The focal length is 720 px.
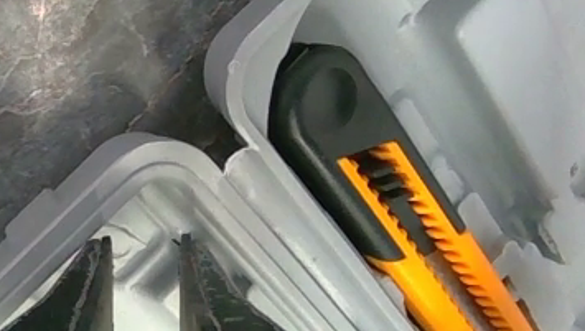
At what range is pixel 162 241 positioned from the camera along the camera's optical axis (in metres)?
0.163

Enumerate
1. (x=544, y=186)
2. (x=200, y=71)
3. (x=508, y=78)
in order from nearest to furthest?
(x=200, y=71), (x=508, y=78), (x=544, y=186)

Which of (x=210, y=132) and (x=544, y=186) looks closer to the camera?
(x=210, y=132)

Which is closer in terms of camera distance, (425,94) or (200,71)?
(200,71)

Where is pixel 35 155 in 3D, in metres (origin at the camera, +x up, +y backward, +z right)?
(0.002, -0.149, -0.056)

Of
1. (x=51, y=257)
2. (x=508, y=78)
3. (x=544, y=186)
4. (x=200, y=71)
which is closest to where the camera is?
(x=51, y=257)

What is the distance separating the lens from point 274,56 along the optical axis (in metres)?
0.149

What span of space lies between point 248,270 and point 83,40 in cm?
6.3

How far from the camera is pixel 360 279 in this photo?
0.582ft

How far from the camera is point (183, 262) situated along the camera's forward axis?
0.126m

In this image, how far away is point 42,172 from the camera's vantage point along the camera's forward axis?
150 mm

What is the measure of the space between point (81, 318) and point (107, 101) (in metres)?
0.069

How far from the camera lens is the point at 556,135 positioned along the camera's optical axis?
205 mm

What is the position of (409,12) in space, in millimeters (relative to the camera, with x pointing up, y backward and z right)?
(37, -182, 27)

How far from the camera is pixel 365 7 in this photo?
175 millimetres

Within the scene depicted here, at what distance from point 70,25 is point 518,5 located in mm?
107

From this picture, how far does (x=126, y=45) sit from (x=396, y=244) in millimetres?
81

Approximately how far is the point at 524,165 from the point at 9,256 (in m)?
0.137

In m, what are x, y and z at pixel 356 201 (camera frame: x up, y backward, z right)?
(-0.008, -0.170, 0.014)

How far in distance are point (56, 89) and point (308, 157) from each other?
5.7cm

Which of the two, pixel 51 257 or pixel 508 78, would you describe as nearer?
pixel 51 257

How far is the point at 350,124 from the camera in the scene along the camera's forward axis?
0.163m

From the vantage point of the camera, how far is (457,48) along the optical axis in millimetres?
182
